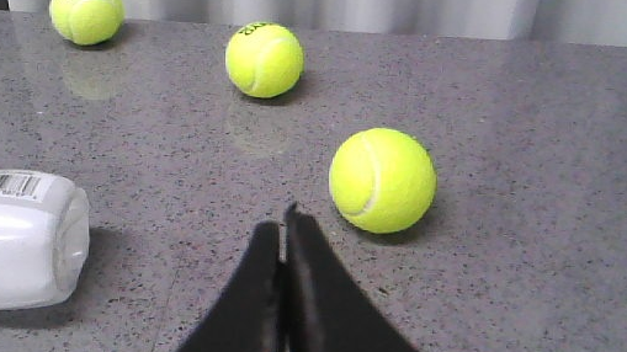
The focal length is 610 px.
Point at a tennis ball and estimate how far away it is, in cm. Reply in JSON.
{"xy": [382, 172], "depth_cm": 36.6}
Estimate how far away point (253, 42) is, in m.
0.508
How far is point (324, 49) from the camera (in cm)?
62.9
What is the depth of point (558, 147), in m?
0.489
